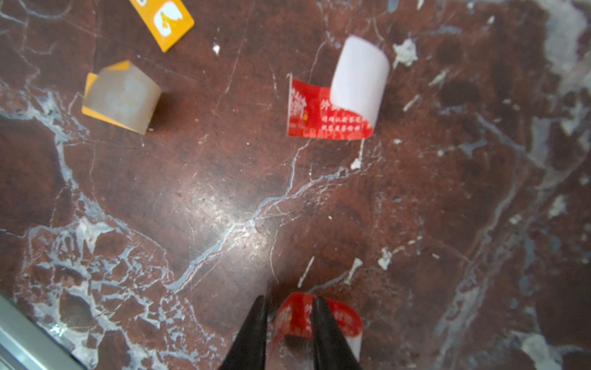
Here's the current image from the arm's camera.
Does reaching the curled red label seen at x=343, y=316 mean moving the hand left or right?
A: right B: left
A
